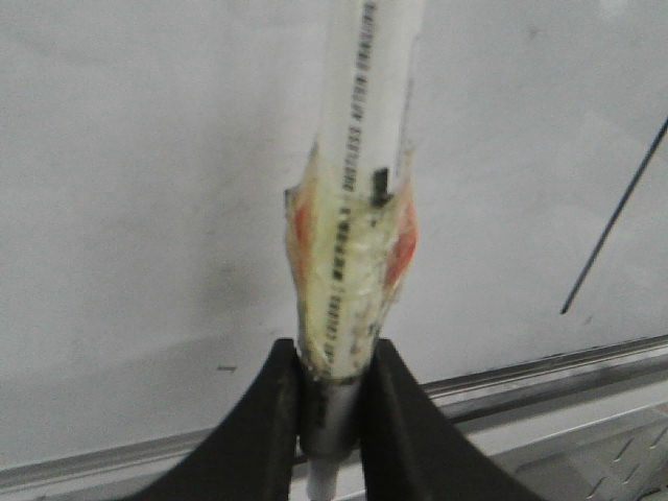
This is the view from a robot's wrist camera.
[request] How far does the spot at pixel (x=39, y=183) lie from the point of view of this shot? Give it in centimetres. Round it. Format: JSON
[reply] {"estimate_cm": 10}
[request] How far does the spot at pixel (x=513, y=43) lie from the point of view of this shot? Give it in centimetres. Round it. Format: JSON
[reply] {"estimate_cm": 13}
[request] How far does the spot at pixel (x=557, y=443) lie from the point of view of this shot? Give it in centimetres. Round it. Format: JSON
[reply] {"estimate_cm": 27}
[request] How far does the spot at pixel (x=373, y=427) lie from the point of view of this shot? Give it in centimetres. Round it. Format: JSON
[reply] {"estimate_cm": 9}
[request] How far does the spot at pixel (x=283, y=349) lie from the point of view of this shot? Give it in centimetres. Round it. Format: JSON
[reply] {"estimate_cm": 11}
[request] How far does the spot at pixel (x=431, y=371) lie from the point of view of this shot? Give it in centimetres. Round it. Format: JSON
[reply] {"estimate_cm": 19}
